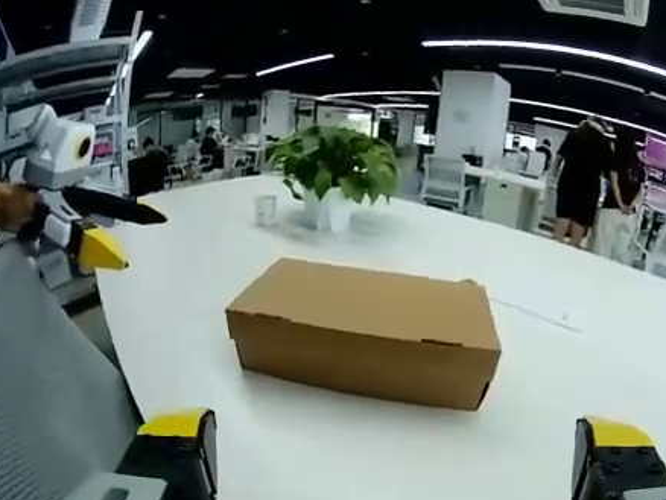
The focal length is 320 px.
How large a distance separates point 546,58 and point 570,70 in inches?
18.37

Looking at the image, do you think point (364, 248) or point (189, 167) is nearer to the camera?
point (364, 248)

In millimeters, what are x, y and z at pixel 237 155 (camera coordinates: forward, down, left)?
(5550, -1710, 1783)

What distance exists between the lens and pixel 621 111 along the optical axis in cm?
376.4

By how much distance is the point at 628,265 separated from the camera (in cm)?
189.6

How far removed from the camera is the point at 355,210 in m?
1.18

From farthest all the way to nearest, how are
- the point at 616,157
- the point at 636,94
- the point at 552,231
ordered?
the point at 636,94 > the point at 552,231 > the point at 616,157

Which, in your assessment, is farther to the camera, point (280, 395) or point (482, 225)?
point (482, 225)

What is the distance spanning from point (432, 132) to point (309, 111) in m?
2.56

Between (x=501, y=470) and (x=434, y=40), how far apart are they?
4697 mm

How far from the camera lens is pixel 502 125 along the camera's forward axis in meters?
5.00

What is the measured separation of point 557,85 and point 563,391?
21.046ft

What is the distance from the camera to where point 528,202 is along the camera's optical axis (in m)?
2.87

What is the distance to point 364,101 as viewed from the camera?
19.617ft

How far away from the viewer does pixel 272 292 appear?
383 millimetres

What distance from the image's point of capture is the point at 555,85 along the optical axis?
434.2 centimetres

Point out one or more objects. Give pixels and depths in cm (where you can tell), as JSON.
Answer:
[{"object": "small cup", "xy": [266, 208], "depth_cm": 95.4}, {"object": "mesh chair", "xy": [15, 394]}]

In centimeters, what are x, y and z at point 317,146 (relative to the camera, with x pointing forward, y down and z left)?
(76.4, -25.3, 4.5)
